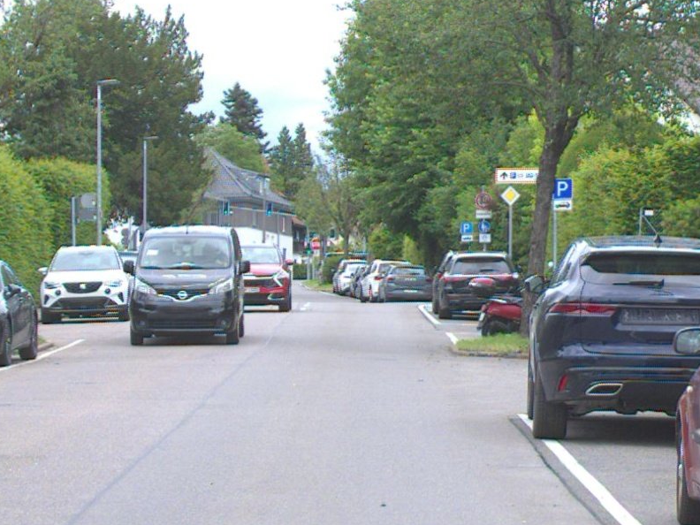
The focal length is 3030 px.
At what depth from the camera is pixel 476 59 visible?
153ft

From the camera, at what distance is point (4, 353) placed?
37910 mm

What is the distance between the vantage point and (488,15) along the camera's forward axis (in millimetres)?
47811

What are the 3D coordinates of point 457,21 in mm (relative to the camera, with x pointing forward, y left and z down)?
(46583, -1653, -3682)

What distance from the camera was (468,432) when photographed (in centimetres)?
2505

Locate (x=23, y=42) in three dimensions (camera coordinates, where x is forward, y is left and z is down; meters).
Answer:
(48.35, 5.18, -3.47)

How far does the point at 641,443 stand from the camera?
23908mm

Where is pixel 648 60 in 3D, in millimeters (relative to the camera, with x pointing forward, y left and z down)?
(45333, -4480, -3014)

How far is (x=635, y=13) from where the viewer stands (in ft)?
157

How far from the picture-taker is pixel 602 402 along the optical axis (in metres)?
24.1

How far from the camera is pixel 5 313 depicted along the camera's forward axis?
39.4 metres

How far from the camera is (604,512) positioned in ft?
58.2
